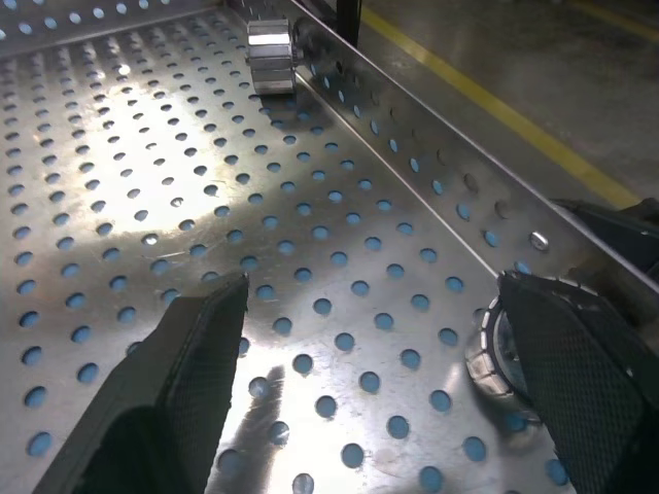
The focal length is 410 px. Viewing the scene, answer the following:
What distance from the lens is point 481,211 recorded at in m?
0.150

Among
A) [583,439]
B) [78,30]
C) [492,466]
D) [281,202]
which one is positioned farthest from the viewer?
[78,30]

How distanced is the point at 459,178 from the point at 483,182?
0.010 meters

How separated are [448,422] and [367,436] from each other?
0.026 m

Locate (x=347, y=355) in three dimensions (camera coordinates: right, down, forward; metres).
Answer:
(0.006, 0.036, 0.137)

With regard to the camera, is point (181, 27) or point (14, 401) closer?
point (14, 401)

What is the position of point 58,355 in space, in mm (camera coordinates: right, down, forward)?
(-95, 37, 139)

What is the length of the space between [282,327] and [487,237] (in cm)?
8.3

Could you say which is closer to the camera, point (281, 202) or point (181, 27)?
point (281, 202)

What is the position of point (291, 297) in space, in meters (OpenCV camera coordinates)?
(-0.014, 0.018, 0.151)

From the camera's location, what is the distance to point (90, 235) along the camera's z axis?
171 millimetres

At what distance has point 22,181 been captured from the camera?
0.625 ft

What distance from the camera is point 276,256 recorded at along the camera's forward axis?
6.43 inches

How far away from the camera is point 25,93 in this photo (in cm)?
23.8

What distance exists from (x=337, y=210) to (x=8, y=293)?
0.134 meters

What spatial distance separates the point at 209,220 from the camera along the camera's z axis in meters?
0.174

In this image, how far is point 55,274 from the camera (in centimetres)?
15.9

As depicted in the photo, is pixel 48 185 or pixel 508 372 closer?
pixel 508 372

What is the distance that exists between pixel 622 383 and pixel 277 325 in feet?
0.343

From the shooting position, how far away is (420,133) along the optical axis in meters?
0.163

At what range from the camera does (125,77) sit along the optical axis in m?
0.250

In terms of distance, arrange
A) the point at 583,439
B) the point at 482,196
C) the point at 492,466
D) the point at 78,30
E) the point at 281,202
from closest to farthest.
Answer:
the point at 583,439 → the point at 492,466 → the point at 482,196 → the point at 281,202 → the point at 78,30

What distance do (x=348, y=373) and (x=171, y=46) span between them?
25.4cm
